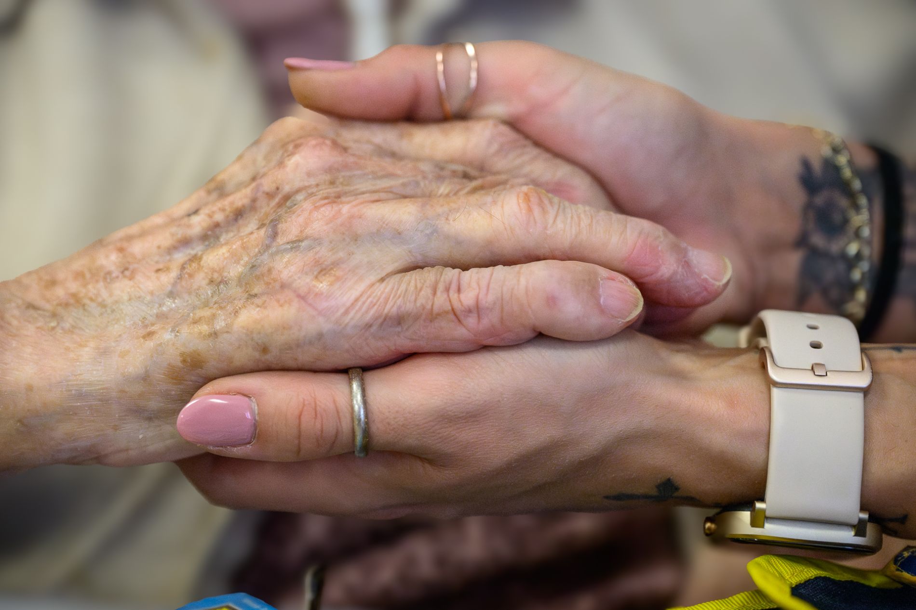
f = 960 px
Looking through the camera, the beaded bracelet is about 27.2 cm away.
The true length of the silver ring at <358, 413>, not its pixel size, is 1.8 cm.
Comparing how far the black elastic hair tie and the wristwatch are from the camera, the nearer is the wristwatch.
The image puts the silver ring at <358, 413> at a depth of 19.9 cm.
Taking depth into account, the wristwatch at <808, 438> and the beaded bracelet at <854, 224> are 9.5 cm apart.
